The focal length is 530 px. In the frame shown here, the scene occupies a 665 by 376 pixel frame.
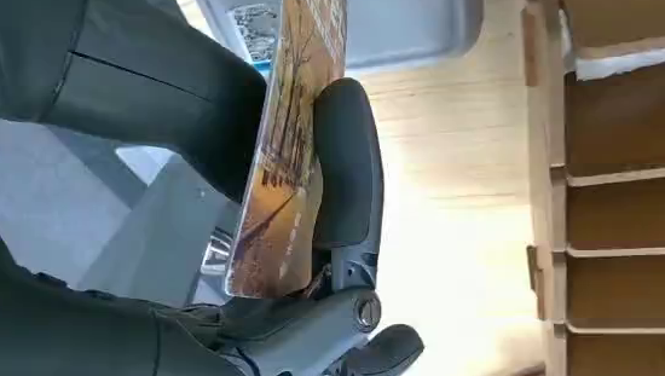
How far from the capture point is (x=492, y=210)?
28.8 cm

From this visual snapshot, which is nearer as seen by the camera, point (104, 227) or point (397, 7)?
point (397, 7)

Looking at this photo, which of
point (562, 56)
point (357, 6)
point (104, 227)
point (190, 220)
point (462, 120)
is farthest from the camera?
point (104, 227)

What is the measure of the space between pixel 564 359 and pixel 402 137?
125 mm

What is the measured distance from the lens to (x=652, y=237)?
5.32 inches

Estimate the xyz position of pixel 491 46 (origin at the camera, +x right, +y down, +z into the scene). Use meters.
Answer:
(0.062, -0.055, 0.207)

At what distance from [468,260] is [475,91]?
139mm

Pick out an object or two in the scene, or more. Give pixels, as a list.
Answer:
- card (290, 119)

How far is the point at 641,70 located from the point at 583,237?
0.150 feet

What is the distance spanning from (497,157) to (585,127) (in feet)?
0.402

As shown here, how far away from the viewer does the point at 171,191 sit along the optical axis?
135.3 centimetres

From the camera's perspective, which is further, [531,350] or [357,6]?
[531,350]

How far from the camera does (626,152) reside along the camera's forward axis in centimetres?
12.6

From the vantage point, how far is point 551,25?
0.120 meters

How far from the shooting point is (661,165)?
0.397 feet

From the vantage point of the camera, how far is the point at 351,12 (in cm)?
16.5

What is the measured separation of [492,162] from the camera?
0.848ft

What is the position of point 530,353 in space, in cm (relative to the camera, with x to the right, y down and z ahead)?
(16.5, 13.9, 43.8)
